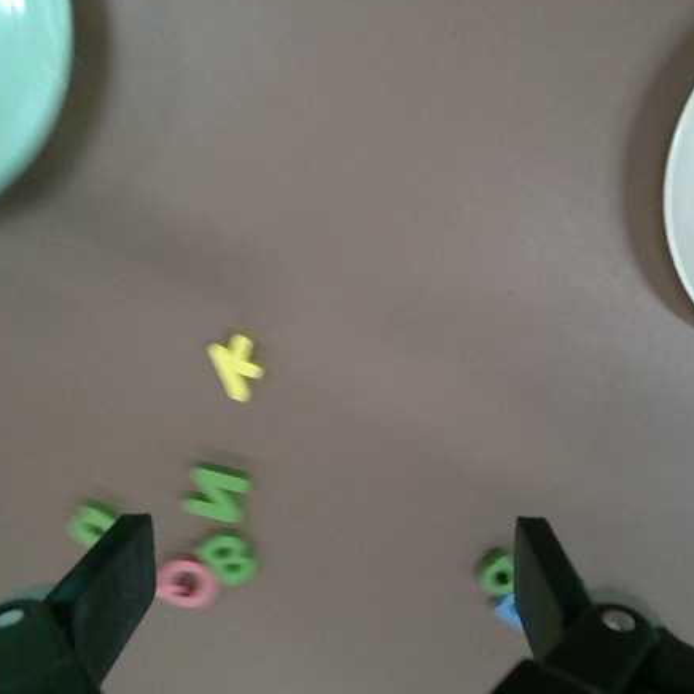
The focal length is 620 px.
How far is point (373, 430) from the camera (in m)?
0.36
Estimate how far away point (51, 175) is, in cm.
31.8
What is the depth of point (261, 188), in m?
0.32
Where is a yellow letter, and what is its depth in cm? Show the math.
Pixel: (236, 368)
Opposite edges: (227, 343), (251, 390)
Span in pixels = √((251 - 227)² + (390 - 343)²) = 53 px
Real span ≈ 3.0 cm
Depth = focal length × real span / span in pixels = 620 × 3.0 / 53 = 35.1 cm
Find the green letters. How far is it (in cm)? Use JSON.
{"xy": [220, 491], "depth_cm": 35.4}
